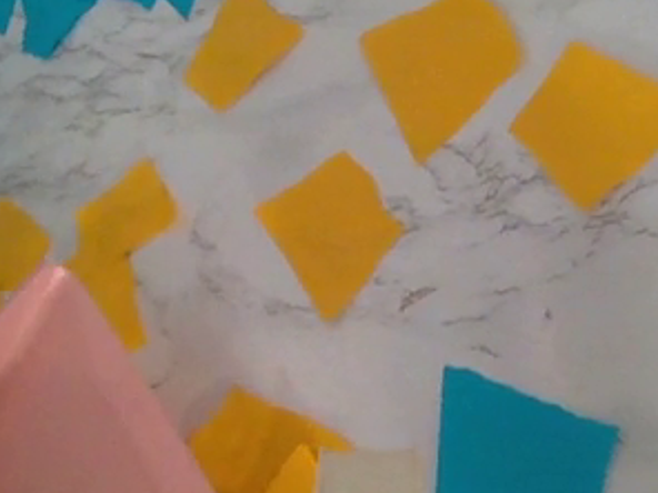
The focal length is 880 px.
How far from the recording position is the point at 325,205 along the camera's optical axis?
1.123ft

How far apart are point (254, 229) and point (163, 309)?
5.1 cm

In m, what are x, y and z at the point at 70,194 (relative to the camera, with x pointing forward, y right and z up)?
(0.412, -0.120, 0.024)

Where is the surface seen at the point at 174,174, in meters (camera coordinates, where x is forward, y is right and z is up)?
(0.385, -0.067, 0.031)

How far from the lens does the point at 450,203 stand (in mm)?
316

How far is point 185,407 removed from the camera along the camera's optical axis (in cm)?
34.4

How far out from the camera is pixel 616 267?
0.919 feet

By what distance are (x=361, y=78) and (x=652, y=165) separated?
4.83 inches

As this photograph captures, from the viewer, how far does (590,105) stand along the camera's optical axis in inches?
11.90

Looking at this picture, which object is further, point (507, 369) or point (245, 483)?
point (245, 483)

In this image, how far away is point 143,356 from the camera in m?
0.362

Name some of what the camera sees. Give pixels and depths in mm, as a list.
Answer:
- paper scraps (441, 56): 338 mm

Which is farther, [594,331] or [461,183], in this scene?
[461,183]

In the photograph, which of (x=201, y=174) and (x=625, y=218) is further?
(x=201, y=174)

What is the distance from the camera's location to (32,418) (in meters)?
0.385

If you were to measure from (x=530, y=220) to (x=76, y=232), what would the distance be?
21.0cm

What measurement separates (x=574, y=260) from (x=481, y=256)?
0.033 metres

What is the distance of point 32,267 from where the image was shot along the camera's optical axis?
41.0 cm
